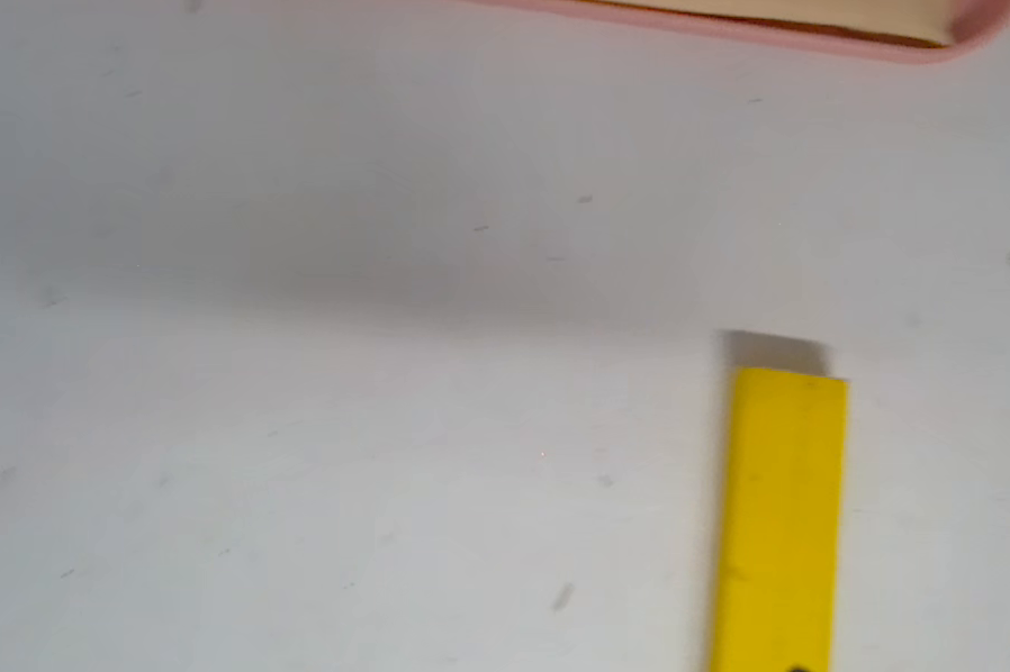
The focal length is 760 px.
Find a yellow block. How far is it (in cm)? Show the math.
Position in the image: (776, 524)
Edges: (721, 550), (835, 560)
Size in the image = √((835 − 721)² + (560 − 550)²) = 114 px
Physical size ≈ 3.0 cm
Depth = focal length × physical size ÷ size in the image = 760 × 3.0 ÷ 114 = 20.0 cm
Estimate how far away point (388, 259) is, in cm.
22.2
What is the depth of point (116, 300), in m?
0.22
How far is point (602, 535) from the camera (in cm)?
21.3
